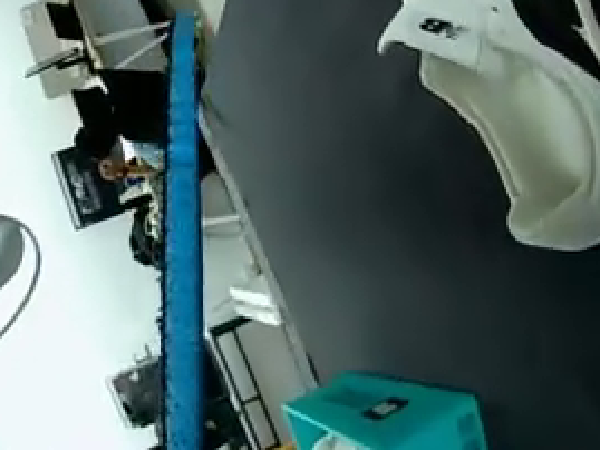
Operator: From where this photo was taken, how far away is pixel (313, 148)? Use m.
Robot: It's roughly 0.670 m from the lens.
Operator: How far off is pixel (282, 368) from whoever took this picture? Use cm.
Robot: It's about 325.1 cm away.
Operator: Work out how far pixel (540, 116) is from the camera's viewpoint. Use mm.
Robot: It's about 237 mm away.
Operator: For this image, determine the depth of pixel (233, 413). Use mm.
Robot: 2706 mm, roughly.
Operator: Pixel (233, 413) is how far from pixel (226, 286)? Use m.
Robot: Close to 0.936 m.
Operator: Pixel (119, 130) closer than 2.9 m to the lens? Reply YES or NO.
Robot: YES
